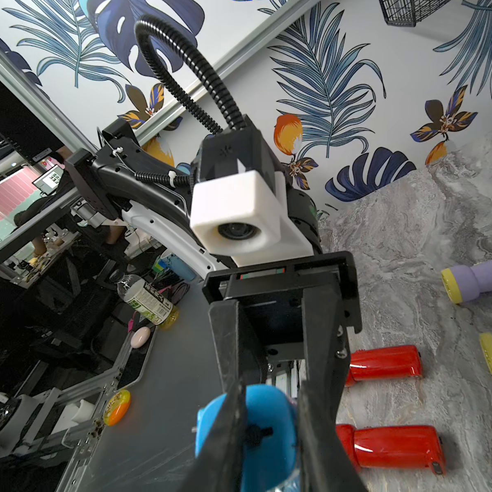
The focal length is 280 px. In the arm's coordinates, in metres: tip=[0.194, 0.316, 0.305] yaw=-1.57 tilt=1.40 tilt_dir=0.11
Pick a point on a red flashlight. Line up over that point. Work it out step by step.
Red flashlight: at (389, 363)
Going straight down, the gripper lands: below the image
Gap right in the image: about 0.005 m
Gap up in the image: about 0.143 m
Image right, in the arm's axes = (cos(yaw), sin(yaw)) = (cos(-1.57), sin(-1.57)) = (0.001, -1.000)
Image up, in the arm's axes = (-sin(yaw), cos(yaw)) = (1.000, 0.001)
Move = gap right * image right + gap up * image up = 0.005 * (0.001, -1.000) + 0.143 * (1.000, 0.001) = (0.143, -0.005) m
Goal = tip + move = (0.194, 0.316) + (0.143, -0.005) = (0.337, 0.311) m
Distance to move = sqrt(0.143^2 + (-0.005)^2) = 0.143 m
Lined up to begin with (within 0.02 m)? 0.143 >= 0.02, so no
